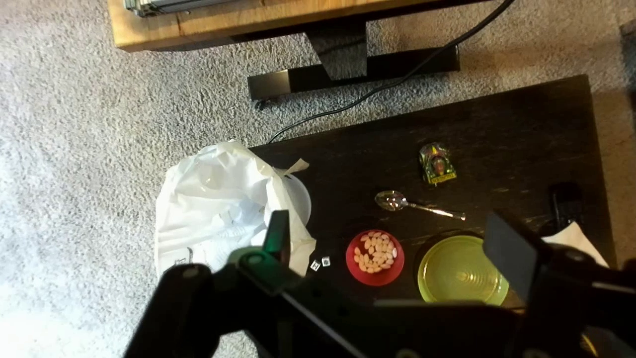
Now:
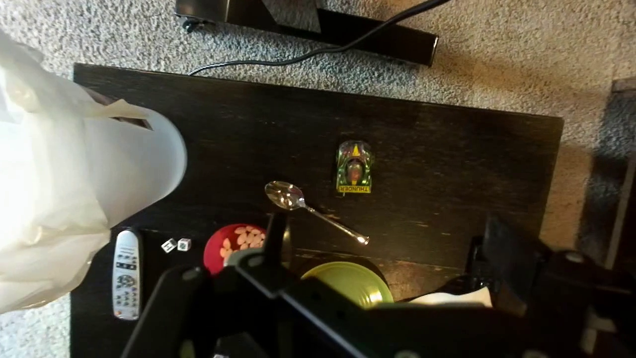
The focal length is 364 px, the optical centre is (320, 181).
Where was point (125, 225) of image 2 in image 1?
hidden
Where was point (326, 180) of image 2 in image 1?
[417, 180]
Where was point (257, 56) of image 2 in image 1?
[316, 110]
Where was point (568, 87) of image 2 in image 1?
[582, 45]
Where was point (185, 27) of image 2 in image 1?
[256, 107]
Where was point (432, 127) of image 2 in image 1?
[485, 114]
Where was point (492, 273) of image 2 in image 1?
[574, 210]
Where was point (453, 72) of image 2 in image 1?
[478, 67]
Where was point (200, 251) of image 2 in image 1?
[343, 262]
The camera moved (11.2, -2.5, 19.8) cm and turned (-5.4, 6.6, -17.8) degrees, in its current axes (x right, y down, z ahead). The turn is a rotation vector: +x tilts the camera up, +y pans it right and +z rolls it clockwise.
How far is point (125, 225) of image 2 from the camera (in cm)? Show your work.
In image 1: hidden, so can't triangulate
Depth ~ 63.9 cm
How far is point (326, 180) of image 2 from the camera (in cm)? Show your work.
In image 1: (417, 180)
Lens distortion: small
Without the rotation = (417, 180) rotated by (5.4, -6.6, 17.8) degrees = (375, 169)
Parallax in x = 375 - 326 = 49 px
Pixels from centre = 375 - 320 = 55 px
Depth = (focal length * move right - pixels from centre * move ahead) / parallax = (364 * 11.2 - 55 * 19.8) / 49 = (4076.8 - 1089) / 49 = 2987.8 / 49 = 61.0 cm
